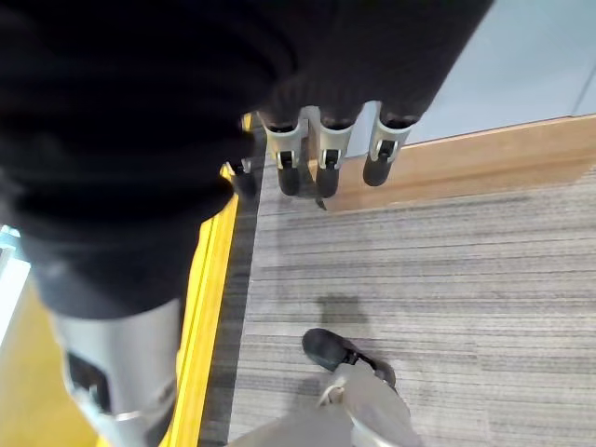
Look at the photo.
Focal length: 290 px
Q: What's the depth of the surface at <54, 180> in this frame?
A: Around 46mm.
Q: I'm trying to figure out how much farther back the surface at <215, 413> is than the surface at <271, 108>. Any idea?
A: Close to 504mm.
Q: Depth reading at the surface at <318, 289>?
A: Roughly 641mm from the viewpoint.
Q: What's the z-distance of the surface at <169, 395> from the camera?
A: Roughly 85mm from the viewpoint.
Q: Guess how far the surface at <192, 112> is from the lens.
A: Its depth is about 55mm.
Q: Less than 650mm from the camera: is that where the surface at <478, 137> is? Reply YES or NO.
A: YES.
